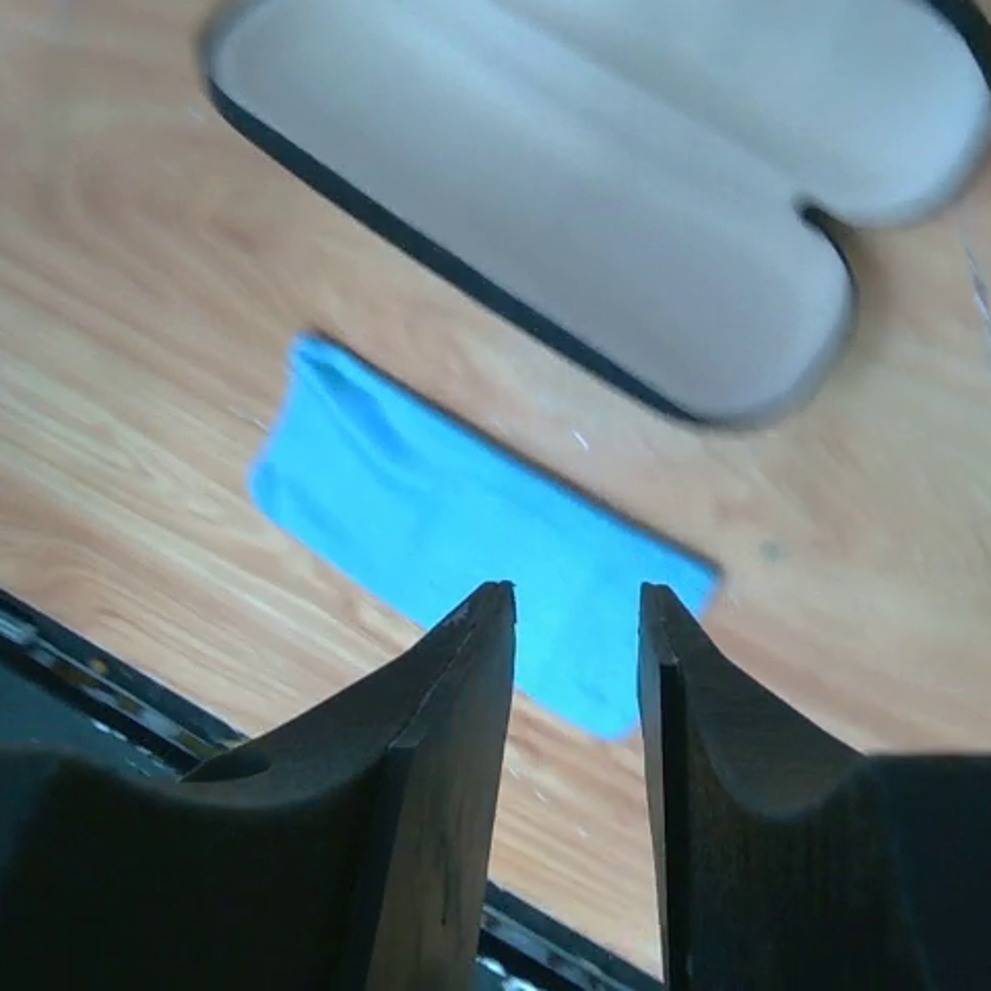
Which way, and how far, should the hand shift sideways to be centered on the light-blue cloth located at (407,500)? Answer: 5.5 centimeters left.
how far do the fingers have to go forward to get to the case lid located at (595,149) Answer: Roughly 12.5 centimeters.
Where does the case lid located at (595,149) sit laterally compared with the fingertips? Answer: 0.2 centimeters right.
